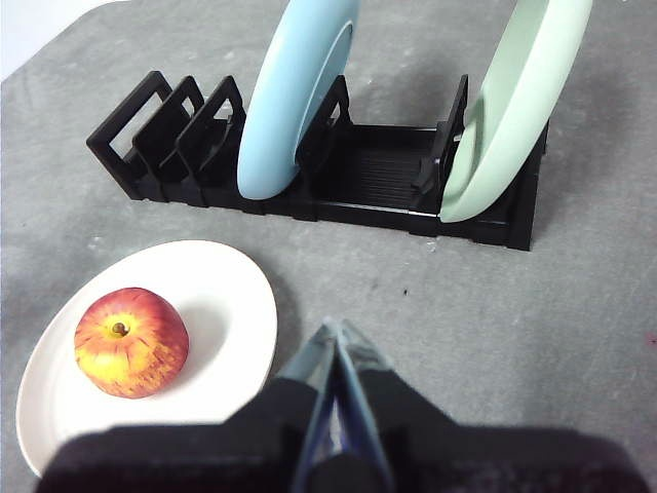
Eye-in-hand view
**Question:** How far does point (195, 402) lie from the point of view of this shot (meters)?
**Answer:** The camera is 0.331 m from point (195, 402).

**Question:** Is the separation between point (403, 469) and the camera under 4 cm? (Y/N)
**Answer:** N

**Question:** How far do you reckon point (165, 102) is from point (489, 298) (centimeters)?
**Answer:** That's roughly 35.2 cm.

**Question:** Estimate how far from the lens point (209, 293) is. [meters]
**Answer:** Approximately 0.385 m.

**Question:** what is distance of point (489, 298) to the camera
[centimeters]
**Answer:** Its depth is about 32.9 cm.

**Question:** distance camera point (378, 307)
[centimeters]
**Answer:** Roughly 34.6 cm.

